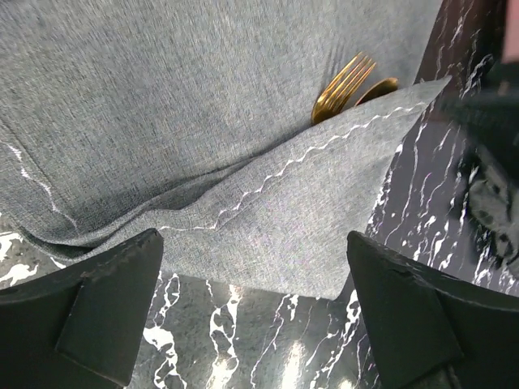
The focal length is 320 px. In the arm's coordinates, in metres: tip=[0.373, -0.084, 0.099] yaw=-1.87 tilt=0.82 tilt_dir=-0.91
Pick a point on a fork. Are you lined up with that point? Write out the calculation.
Fork: at (330, 103)
Spot straight below the gripper: (192, 201)
Gap right in the image ≈ 0.122 m
Gap up in the image ≈ 0.072 m
Image right, in the arm's axes = (cos(yaw), sin(yaw)) = (cos(-1.87), sin(-1.87)) = (-0.295, -0.956)
Image up, in the arm's axes = (-sin(yaw), cos(yaw)) = (0.956, -0.295)
Move = gap right · image right + gap up · image up = 0.122 · (-0.295, -0.956) + 0.072 · (0.956, -0.295) = (0.033, -0.138) m
Target = tip + move = (0.373, -0.084) + (0.033, -0.138) = (0.406, -0.222) m
Length of the move = √(0.033² + (-0.138)²) = 0.142 m
Lined up (within 0.02 m)? 0.142 ≥ 0.02, so no
